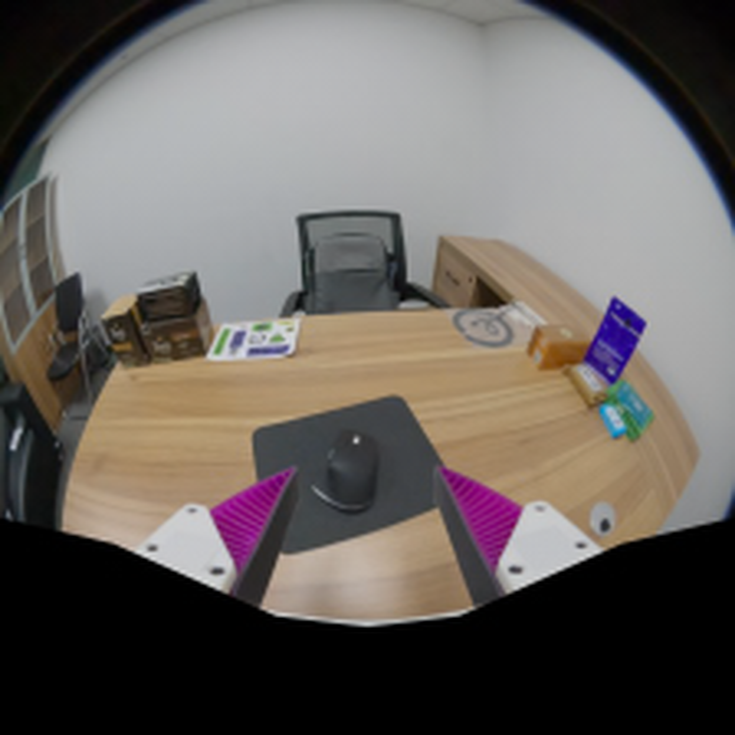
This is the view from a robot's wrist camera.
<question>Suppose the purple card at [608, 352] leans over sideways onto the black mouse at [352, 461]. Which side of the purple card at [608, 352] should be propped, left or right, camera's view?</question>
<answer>Left.</answer>
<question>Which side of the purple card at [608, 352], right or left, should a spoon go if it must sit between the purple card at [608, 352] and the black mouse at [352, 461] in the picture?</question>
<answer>Left.</answer>
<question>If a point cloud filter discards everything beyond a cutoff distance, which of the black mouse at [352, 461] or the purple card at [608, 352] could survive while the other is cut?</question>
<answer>The black mouse.</answer>
